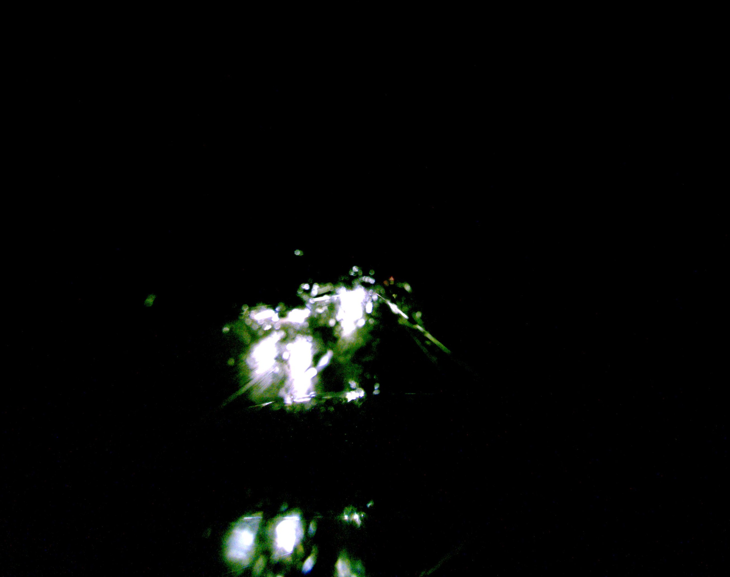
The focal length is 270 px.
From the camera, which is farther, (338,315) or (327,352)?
(338,315)

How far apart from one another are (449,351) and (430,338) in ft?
5.99

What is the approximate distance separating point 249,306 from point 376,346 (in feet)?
30.1

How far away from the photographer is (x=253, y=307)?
14141mm

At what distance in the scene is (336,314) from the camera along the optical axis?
1618 centimetres

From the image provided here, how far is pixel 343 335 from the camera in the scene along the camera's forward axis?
29.1 ft

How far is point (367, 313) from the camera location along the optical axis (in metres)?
17.3

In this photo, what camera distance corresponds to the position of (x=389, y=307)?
2118 centimetres

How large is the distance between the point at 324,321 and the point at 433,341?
6.14 metres

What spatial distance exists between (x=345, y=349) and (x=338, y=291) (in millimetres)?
45075

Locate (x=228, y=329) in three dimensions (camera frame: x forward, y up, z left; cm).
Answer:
(1082, -168, 560)

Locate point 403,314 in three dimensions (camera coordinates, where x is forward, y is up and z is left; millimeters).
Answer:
(15405, -1555, -1861)

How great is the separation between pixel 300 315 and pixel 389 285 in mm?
34409

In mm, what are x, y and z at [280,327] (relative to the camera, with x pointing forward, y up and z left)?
(10806, -1576, 3558)

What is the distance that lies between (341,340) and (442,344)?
2.87 m

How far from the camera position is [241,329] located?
36.8 ft

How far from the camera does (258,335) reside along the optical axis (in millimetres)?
9310

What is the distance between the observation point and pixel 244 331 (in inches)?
419

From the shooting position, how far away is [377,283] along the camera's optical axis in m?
44.8
